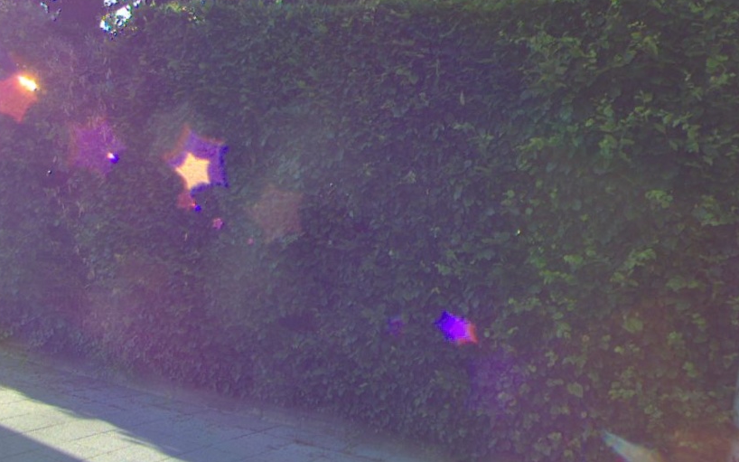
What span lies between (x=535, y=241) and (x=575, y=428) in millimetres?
1093

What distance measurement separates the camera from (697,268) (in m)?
5.08

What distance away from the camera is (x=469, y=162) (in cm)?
559

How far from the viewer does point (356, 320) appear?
5.91 m

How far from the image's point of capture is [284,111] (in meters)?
6.03

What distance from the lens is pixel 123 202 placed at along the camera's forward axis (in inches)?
260

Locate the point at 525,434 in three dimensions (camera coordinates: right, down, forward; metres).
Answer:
(0.93, 1.19, 5.48)

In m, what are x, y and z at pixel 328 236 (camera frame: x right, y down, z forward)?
(-0.29, 0.04, 6.01)

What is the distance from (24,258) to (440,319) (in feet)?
11.9

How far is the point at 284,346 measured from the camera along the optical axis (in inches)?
246

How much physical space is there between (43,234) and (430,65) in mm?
3489

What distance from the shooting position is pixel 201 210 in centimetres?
627

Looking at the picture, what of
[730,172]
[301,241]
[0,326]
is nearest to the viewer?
[730,172]

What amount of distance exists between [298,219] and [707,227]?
8.34 ft

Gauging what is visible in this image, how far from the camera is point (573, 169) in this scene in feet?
17.3

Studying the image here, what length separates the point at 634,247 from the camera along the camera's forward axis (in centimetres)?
525

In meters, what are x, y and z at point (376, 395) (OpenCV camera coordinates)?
(0.03, 1.05, 5.92)

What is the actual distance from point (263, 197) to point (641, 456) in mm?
2872

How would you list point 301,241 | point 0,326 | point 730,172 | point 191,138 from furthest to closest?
1. point 0,326
2. point 191,138
3. point 301,241
4. point 730,172

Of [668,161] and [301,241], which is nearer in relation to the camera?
[668,161]

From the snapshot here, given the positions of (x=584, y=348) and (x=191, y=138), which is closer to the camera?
(x=584, y=348)

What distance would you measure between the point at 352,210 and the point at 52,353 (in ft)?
9.70
